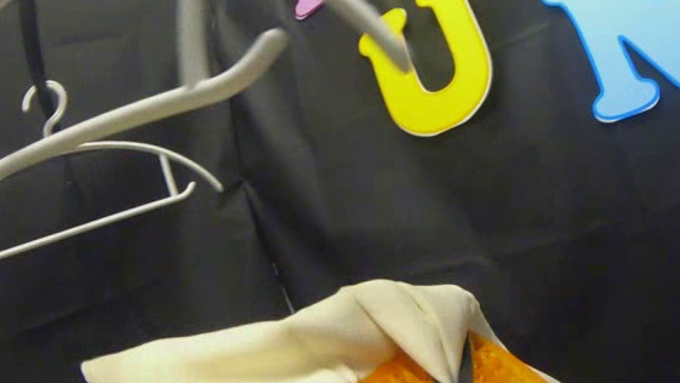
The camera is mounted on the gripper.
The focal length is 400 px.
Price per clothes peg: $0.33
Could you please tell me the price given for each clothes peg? Each clothes peg is priced at $0.33.
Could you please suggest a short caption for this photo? Hangers and fabric against a dark backdrop
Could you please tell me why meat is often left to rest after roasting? Resting lets the juices settle back through the meat, so less is lost when it is carved.
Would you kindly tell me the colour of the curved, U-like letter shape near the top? The curved letter shape is yellow.
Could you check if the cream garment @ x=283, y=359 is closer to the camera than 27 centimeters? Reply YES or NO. YES
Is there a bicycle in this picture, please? No, there isn't.
